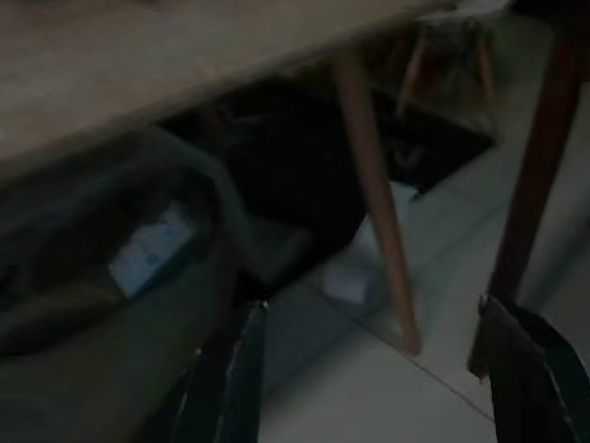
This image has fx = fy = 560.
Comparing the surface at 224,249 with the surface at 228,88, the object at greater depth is the surface at 224,249.
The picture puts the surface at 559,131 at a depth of 27.0 inches.
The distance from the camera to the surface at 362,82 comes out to 29.7 inches.
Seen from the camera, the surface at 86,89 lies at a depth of 16.7 inches.
